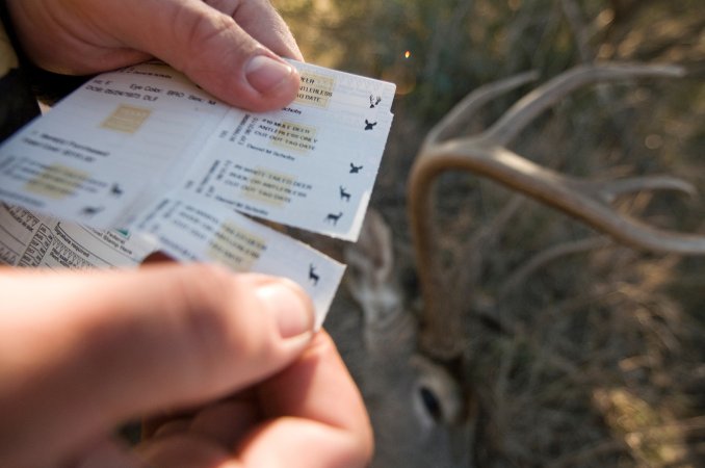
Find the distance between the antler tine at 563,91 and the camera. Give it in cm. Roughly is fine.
50
